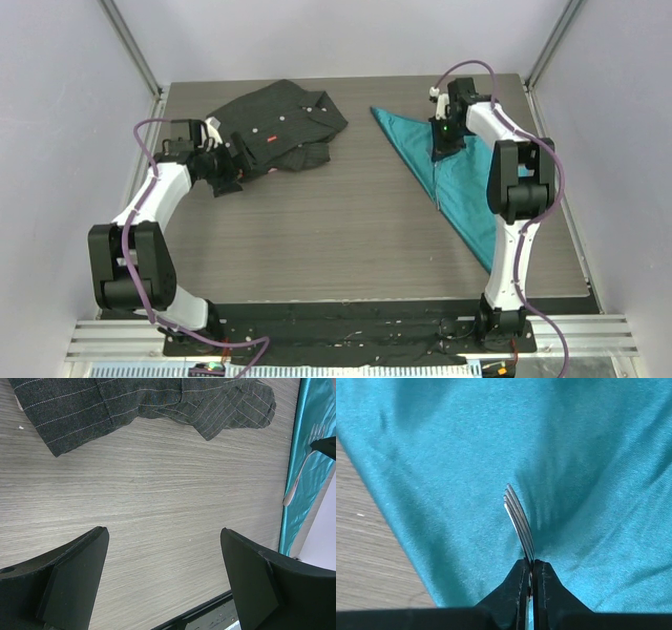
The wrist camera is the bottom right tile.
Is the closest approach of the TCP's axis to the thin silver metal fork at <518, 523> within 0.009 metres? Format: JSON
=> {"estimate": false}
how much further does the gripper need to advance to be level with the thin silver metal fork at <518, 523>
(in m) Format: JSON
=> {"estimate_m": 0.013}
